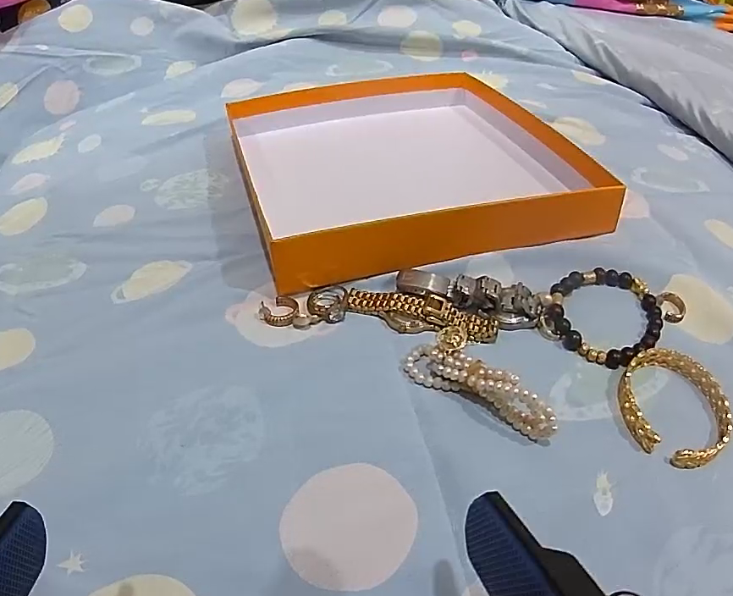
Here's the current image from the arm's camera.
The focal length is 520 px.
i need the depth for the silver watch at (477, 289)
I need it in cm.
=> Roughly 24.1 cm from the viewpoint.
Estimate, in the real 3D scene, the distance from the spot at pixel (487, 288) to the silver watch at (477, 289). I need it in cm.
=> 0.5 cm or so.
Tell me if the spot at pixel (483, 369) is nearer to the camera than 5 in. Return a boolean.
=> false
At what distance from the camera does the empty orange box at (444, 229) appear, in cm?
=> Close to 25.7 cm.
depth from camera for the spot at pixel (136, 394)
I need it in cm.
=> Estimated at 20.7 cm.
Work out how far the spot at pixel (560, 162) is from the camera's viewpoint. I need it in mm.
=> Somewhere near 329 mm.
